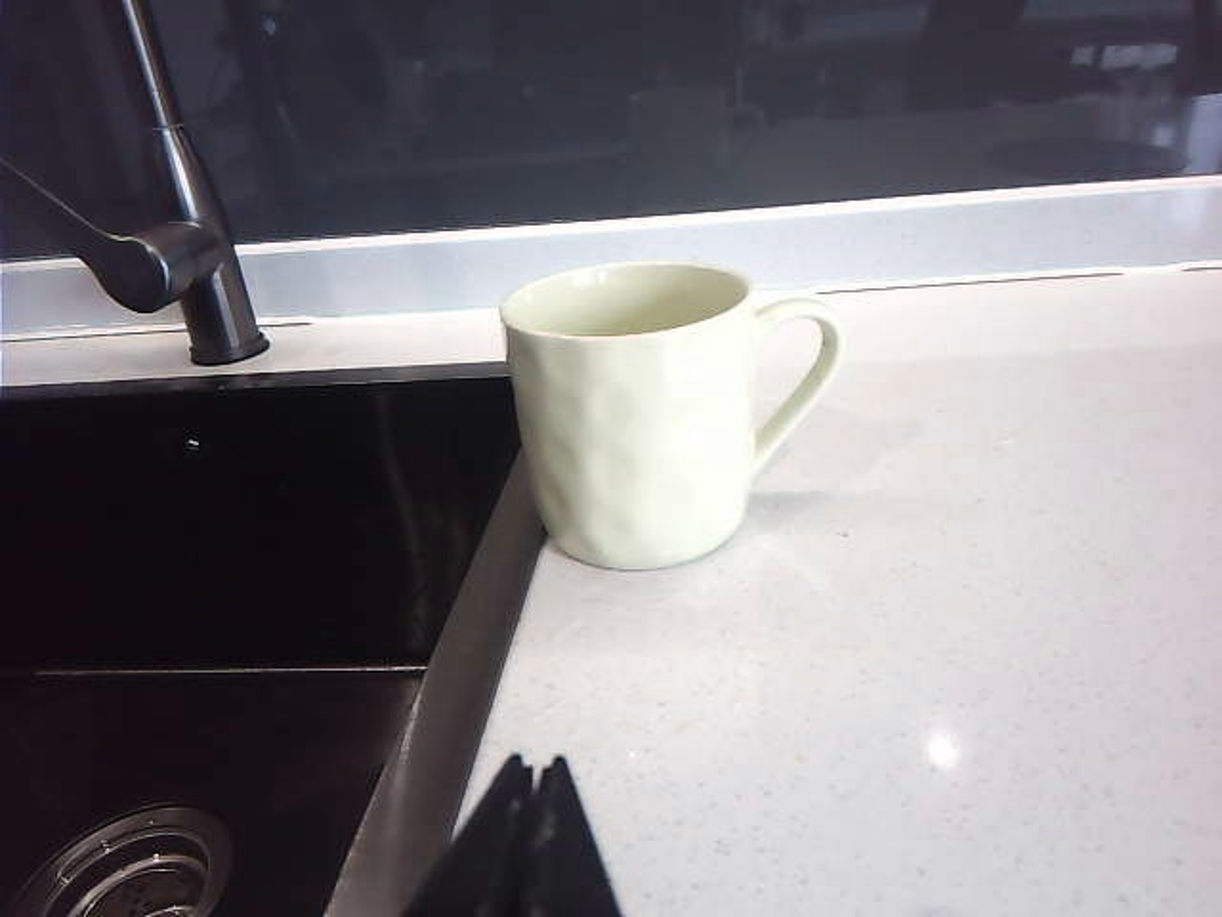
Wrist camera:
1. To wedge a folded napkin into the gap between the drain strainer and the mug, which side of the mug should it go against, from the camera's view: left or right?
left
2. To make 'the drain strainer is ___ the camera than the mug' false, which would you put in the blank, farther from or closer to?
closer to
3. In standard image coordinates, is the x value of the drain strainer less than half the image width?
yes
